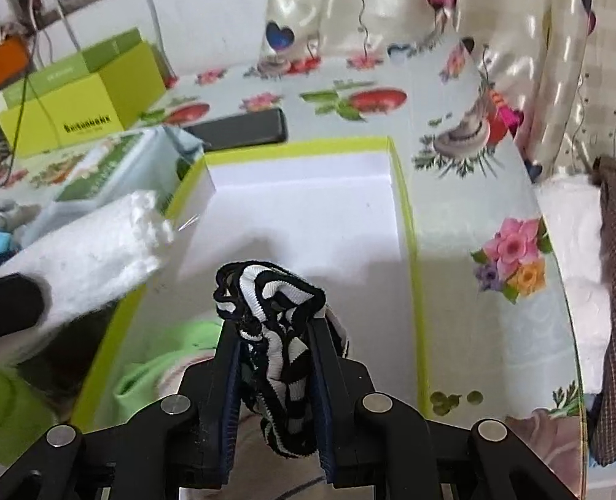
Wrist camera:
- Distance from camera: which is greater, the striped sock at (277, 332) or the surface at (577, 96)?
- the surface at (577, 96)
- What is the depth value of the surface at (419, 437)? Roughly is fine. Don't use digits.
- sixty-eight millimetres
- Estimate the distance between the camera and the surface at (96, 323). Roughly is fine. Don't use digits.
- one hundred eighty-three millimetres
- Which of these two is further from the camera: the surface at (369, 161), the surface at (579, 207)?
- the surface at (579, 207)
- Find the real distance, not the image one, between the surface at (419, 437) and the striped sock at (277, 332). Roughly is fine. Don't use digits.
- fifty-four millimetres
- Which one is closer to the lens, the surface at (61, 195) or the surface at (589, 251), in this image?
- the surface at (61, 195)
